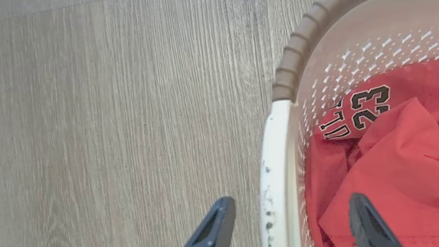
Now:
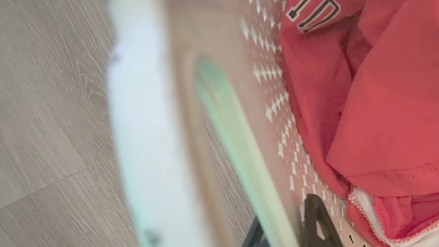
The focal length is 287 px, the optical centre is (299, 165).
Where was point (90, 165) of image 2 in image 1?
out of view
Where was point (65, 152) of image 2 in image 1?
out of view
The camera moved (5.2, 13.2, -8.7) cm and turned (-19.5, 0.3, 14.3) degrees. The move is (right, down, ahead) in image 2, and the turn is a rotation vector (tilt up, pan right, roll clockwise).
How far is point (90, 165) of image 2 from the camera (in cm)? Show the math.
In image 1: out of view, so can't triangulate
Depth ≈ 40.2 cm
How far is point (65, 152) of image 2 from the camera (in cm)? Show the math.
In image 1: out of view, so can't triangulate
Depth ≈ 39.4 cm
